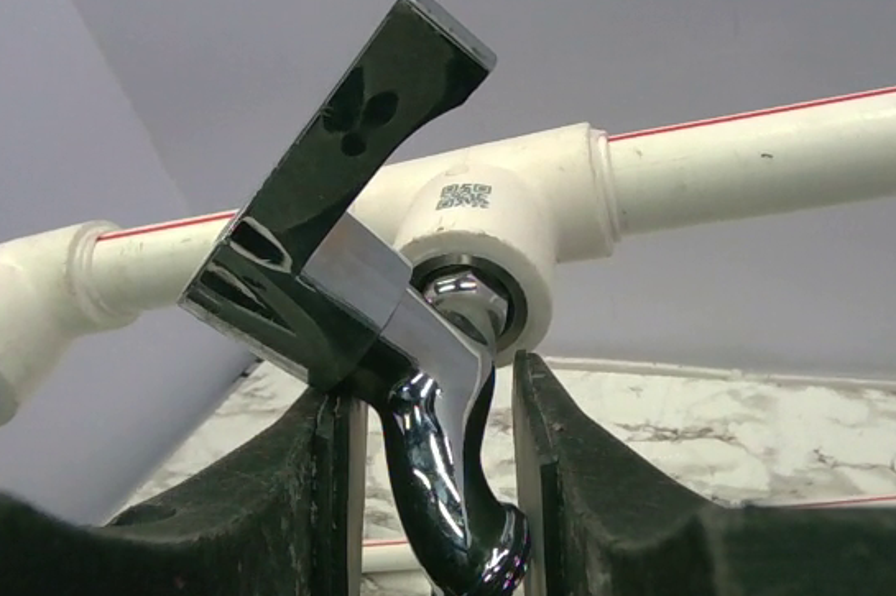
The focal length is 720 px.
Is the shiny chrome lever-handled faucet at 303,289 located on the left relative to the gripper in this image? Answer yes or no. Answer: yes
